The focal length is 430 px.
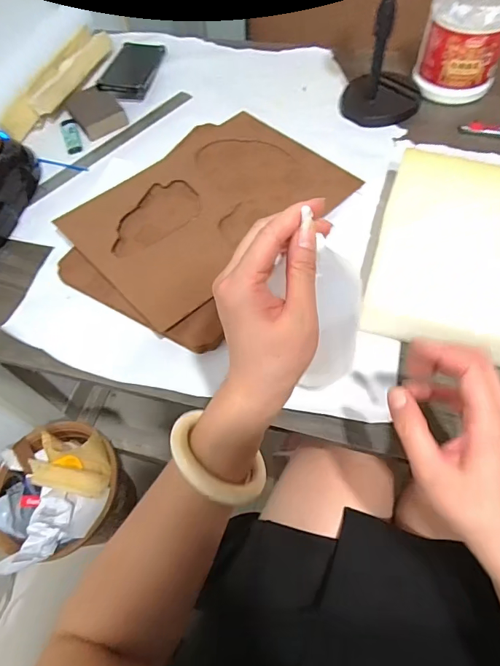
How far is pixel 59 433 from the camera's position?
92.8 cm

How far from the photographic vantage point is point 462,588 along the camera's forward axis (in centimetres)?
39.6

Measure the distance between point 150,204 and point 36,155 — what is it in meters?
0.23

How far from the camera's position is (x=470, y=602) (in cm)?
39.1

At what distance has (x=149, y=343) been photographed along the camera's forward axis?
464 millimetres

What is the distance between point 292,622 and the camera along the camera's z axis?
1.328 ft

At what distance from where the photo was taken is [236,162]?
0.59 meters

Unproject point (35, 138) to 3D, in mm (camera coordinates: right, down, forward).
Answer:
(-341, -309, 677)

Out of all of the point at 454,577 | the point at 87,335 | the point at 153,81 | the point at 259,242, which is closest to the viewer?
the point at 259,242

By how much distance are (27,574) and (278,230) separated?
1145mm

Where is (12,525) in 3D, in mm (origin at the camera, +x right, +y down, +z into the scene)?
(-465, 377, 834)

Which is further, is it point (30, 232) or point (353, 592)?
point (30, 232)

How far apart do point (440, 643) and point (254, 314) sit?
355 mm

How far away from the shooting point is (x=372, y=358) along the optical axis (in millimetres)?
451

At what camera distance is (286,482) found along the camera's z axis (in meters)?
0.49

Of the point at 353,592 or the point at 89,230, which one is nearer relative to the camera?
the point at 353,592

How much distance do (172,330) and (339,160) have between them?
0.34 m

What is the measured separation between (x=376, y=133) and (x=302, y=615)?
2.037ft

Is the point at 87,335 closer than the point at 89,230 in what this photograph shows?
Yes

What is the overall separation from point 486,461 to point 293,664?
0.27m

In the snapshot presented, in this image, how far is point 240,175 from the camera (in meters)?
0.58

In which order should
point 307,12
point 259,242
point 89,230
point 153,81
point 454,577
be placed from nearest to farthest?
point 259,242
point 454,577
point 89,230
point 153,81
point 307,12

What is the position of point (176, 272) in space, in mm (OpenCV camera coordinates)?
(-88, -72, 510)
